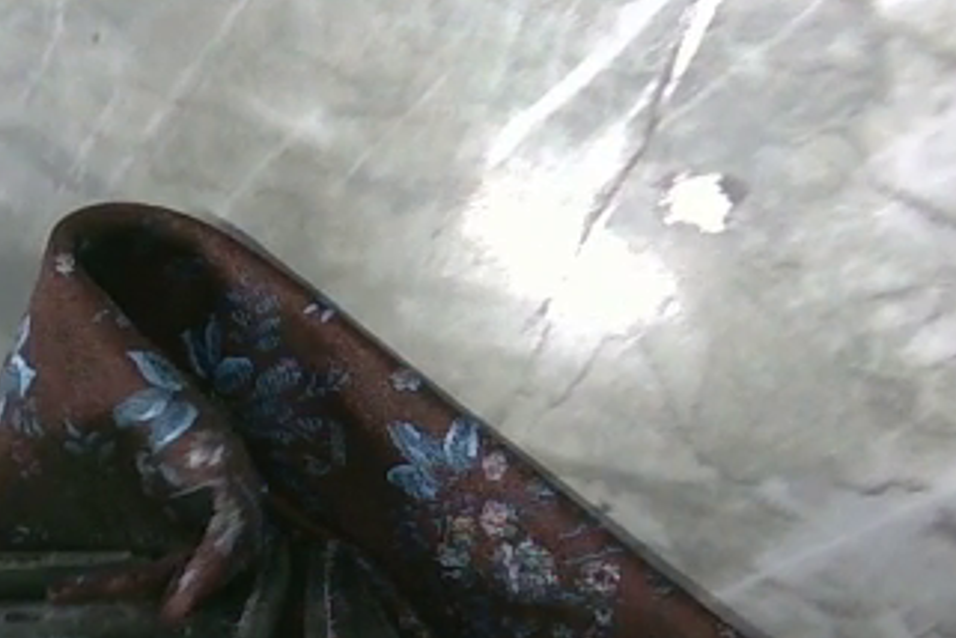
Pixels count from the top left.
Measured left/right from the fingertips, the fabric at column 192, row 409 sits 11 millimetres to the left.
